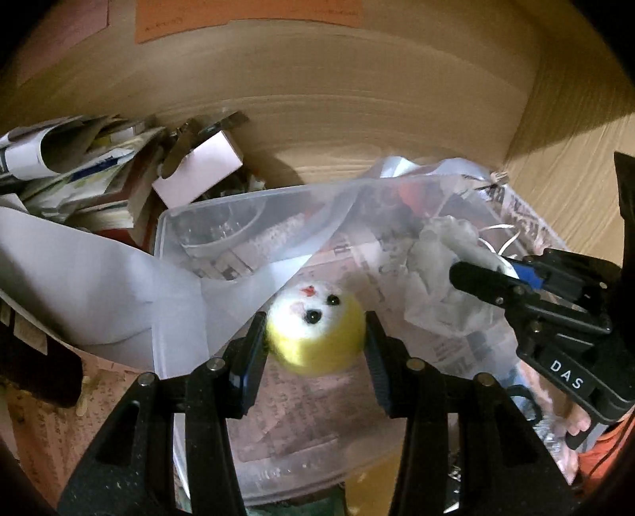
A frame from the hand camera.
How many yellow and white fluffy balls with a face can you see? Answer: I can see one yellow and white fluffy ball with a face.
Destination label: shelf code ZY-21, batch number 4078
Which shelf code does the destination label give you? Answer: ZY-21
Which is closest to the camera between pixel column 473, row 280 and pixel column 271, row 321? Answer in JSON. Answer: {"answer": "pixel column 271, row 321"}
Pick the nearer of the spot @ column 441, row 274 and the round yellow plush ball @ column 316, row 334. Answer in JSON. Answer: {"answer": "round yellow plush ball"}
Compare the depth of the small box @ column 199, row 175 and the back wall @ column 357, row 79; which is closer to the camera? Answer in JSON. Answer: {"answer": "small box"}
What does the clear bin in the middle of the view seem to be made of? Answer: It seems to be made of translucent plastic.
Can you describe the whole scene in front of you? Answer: A translucent plastic bin sits in front of a pale wood-coloured surface, with printed paper visible through it and a crumpled whitish plastic bag on its right side. A fluffy yellow and white ball with a face is between two black gripper fingers. Papers and other clutter are piled to the left, and another black device marked DAS is on the right.
